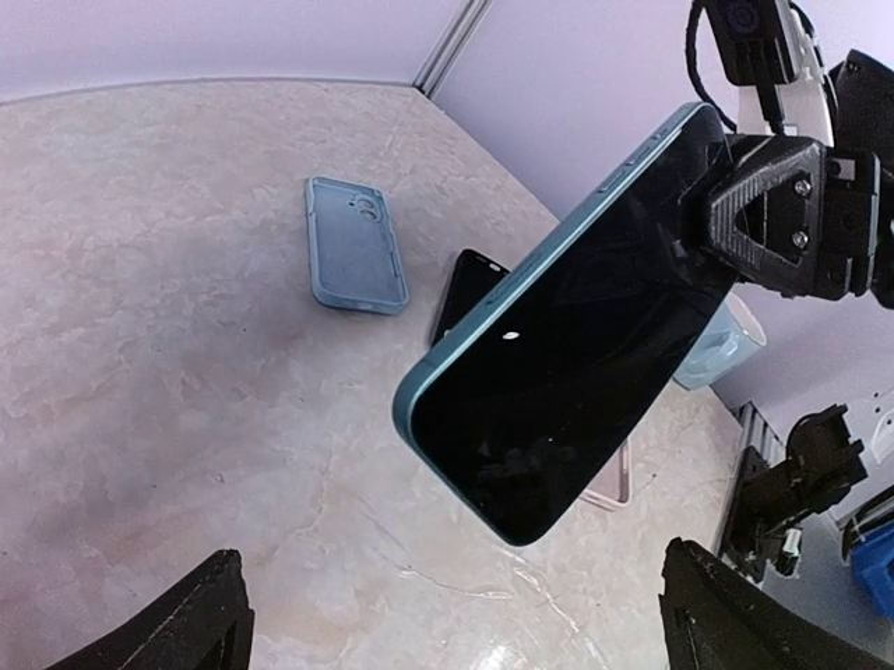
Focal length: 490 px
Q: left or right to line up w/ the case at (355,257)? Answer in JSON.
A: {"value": "left"}
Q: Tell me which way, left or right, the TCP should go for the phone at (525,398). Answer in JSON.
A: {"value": "right"}
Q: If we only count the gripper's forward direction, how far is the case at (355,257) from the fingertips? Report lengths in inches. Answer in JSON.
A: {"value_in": 13}
